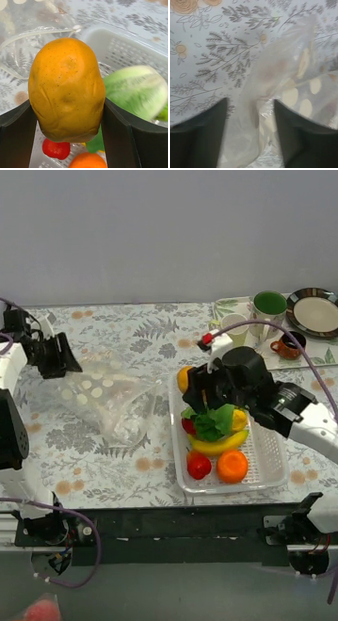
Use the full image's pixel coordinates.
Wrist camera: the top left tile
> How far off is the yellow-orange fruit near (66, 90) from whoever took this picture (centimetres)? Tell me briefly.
Estimated at 10.2 centimeters.
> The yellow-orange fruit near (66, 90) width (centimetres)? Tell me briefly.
Around 6.2 centimeters across.
